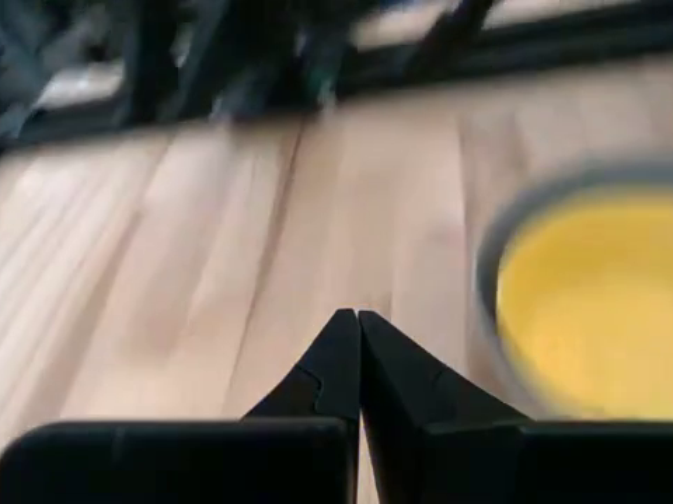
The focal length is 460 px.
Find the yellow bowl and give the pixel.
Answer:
[614,308]

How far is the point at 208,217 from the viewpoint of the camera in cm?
41.9

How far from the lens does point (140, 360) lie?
317 millimetres

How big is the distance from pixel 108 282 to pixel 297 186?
0.188 metres

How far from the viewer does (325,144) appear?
47.0 centimetres

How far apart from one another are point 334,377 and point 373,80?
1.509 ft

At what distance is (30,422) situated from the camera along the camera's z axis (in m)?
0.296

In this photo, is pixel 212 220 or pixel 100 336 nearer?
pixel 100 336

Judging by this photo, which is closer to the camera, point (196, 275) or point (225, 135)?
point (196, 275)

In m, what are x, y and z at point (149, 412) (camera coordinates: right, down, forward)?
(-0.122, 0.104, 0.287)

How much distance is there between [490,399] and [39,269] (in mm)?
454

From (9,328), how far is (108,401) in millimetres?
139

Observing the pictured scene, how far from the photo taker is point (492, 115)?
1.495ft

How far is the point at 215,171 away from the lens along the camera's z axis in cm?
47.2

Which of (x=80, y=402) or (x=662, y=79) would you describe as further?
(x=662, y=79)

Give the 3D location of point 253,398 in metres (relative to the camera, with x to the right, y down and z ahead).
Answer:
(-0.053, 0.092, 0.283)

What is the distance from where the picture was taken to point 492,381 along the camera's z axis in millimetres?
267

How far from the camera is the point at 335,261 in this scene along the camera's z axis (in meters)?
0.355
